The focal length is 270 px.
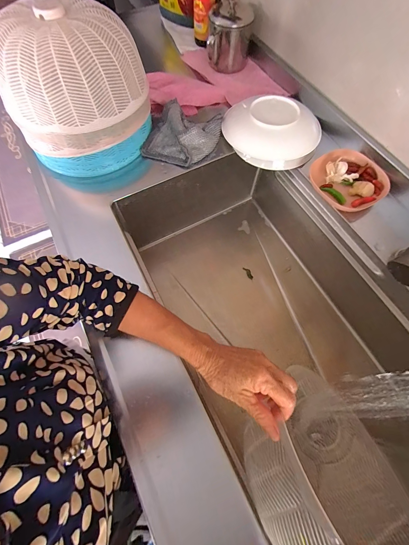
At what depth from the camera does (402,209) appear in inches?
19.37

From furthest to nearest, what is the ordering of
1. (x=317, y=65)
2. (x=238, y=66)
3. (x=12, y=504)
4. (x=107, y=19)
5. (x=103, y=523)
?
(x=238, y=66) > (x=317, y=65) > (x=107, y=19) > (x=103, y=523) > (x=12, y=504)

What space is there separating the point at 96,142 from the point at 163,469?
66.8cm

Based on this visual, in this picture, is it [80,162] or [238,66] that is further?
[238,66]

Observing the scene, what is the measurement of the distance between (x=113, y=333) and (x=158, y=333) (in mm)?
84

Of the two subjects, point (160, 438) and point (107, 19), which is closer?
point (107, 19)

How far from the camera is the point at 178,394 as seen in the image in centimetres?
68.0

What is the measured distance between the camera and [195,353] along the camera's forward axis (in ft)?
1.10

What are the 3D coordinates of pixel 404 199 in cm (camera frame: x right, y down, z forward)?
(38.5, -14.5, 50.5)

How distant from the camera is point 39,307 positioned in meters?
0.26

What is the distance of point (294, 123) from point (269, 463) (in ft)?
1.75

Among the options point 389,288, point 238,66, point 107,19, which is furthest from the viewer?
point 238,66

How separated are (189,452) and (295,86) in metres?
0.86

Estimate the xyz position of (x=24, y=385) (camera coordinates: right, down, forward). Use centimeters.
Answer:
(-16.3, 10.0, 24.9)

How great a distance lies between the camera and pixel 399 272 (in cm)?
38.8

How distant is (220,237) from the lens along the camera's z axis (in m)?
0.69

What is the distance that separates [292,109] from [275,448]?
56.4 centimetres

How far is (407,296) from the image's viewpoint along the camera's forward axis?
0.44 m

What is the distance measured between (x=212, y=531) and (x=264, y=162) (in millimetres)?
694

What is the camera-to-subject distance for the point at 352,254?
503 millimetres

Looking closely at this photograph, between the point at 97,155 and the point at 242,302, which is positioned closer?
the point at 97,155

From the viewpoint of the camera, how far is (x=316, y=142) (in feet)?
1.67

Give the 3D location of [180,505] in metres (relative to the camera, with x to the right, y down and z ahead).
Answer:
(-0.047, 0.447, 0.571)
